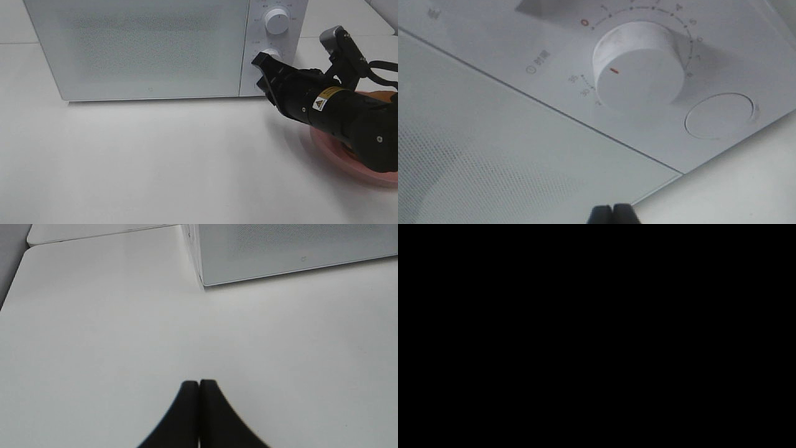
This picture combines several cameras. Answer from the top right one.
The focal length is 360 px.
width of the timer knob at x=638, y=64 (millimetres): 34
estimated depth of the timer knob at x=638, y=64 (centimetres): 13.6
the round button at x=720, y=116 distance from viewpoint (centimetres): 18.8
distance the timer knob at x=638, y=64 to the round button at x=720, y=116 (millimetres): 72
